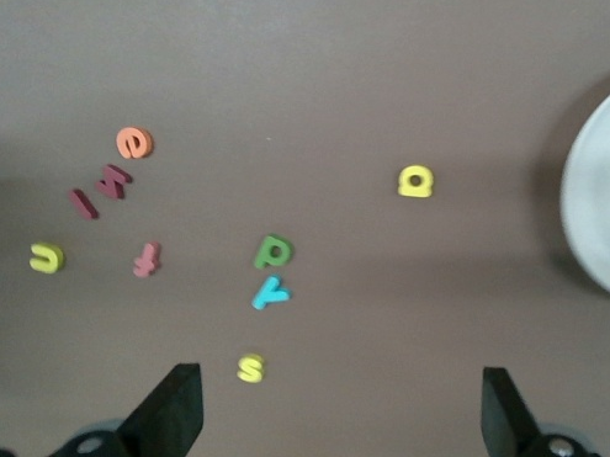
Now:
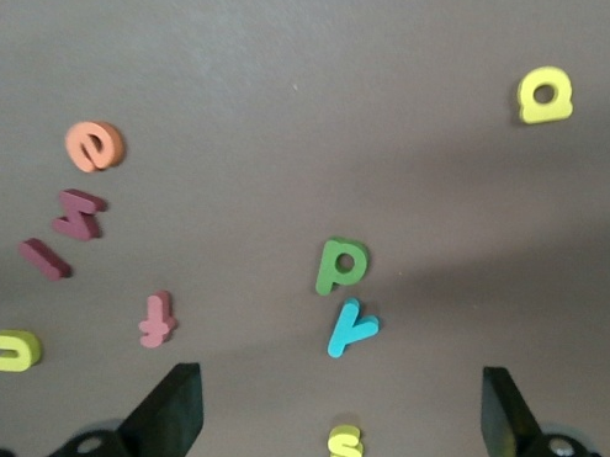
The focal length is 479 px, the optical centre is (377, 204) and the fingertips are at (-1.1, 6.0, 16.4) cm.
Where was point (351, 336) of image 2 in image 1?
[270, 298]
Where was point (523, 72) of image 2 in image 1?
[405, 164]
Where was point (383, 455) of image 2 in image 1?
[276, 378]
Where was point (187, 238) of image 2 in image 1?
[179, 213]
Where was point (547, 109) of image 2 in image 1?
[416, 189]
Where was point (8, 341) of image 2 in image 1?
[44, 251]
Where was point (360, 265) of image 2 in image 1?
[285, 255]
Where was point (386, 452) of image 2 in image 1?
[278, 377]
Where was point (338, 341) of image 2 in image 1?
[260, 299]
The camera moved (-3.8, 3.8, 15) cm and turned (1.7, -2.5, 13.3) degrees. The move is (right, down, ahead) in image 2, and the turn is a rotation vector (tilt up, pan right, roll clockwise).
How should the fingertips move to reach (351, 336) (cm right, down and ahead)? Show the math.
Match in image 1: (270, 298)
Lens distortion: small
Without the rotation = (270, 298) rotated by (-1.7, 2.5, -13.3) degrees = (317, 332)
Disparity in x = 317 - 351 = -34 px
Pixels from centre = 317 - 377 = -60 px
Depth = (focal length * move right - pixels from centre * move ahead) / disparity = (479 * (-3.8) - (-60) * 15) / (-34) = (-1820.2 - (-900)) / (-34) = -920.2 / (-34) = 27.1 cm
Right of the camera = (x - centre x) * depth / focal length = (351 - 377) * 27.1 / 479 = -1.5 cm
Down from the camera = (y - centre y) * depth / focal length = (336 - 204) * 27.1 / 479 = 7.5 cm
Offset = (right, down, depth) - fingertips = (-1.5, 7.5, 27.1) - (-1.1, 6.0, 16.4) = (-0.4, 1.5, 10.7) cm
Between the fingers? no
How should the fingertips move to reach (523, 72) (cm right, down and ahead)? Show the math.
Match in image 1: (405, 164)
Lens distortion: small
Without the rotation = (405, 164) rotated by (-1.7, 2.5, -13.3) degrees = (417, 170)
Disparity in x = 417 - 523 = -106 px
Pixels from centre = 417 - 377 = 40 px
Depth = (focal length * move right - pixels from centre * move ahead) / disparity = (479 * (-3.8) - 40 * 15) / (-106) = (-1820.2 - 600) / (-106) = -2420.2 / (-106) = 22.8 cm
Right of the camera = (x - centre x) * depth / focal length = (523 - 377) * 22.8 / 479 = 6.9 cm
Down from the camera = (y - centre y) * depth / focal length = (72 - 204) * 22.8 / 479 = -6.3 cm
Offset = (right, down, depth) - fingertips = (6.9, -6.3, 22.8) - (-1.1, 6.0, 16.4) = (8.0, -12.3, 6.4) cm
Between the fingers? no
